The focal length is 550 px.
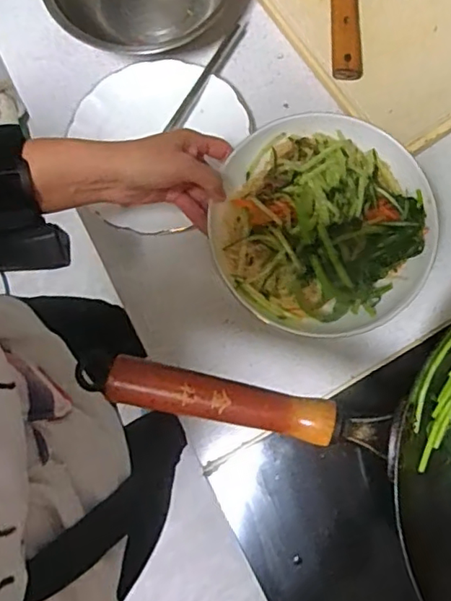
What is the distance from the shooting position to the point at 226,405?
40.0 centimetres

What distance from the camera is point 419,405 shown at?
1.366 feet

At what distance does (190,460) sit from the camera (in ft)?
4.400

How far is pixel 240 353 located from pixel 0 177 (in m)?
0.270

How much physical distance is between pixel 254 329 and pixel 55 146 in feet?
0.833

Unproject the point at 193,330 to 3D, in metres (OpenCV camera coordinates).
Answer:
(-0.028, 0.025, 0.581)

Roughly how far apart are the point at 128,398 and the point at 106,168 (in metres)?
0.172

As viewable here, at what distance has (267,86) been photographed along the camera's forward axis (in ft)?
1.945

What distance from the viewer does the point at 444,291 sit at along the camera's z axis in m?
0.538

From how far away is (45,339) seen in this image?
0.488 metres

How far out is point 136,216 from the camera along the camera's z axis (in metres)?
0.581

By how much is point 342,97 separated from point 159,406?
37.3 cm

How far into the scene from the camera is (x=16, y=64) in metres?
0.646

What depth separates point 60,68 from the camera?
628mm

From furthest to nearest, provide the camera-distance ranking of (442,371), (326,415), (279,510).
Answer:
1. (279,510)
2. (442,371)
3. (326,415)

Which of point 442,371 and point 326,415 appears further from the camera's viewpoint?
point 442,371

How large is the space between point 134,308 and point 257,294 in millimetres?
173

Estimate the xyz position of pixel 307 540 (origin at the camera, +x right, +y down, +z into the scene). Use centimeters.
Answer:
(11.8, 31.5, 78.3)

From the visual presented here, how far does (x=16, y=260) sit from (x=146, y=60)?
0.888 ft

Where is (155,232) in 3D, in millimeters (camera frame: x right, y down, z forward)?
(-68, -74, 579)

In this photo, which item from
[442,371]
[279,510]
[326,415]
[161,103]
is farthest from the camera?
[279,510]
